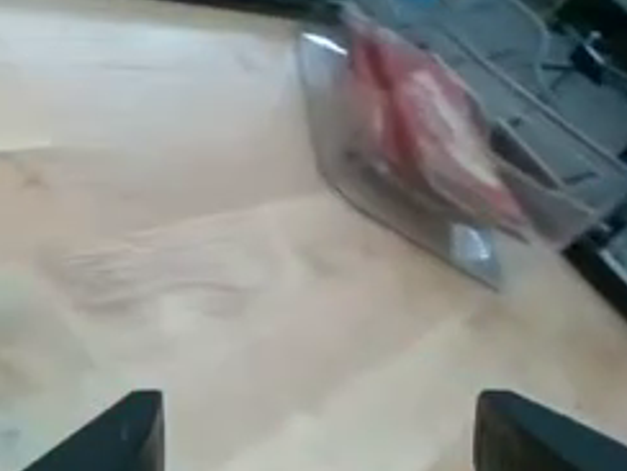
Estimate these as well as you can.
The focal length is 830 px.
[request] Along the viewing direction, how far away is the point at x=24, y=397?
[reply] 0.230 metres
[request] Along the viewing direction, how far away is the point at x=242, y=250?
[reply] 0.362 metres
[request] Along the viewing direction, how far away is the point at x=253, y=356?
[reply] 0.313 metres
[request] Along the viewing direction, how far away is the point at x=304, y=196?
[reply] 0.439 metres
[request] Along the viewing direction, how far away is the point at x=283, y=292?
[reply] 0.360 metres
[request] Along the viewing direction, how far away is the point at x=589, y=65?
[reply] 1.203 metres
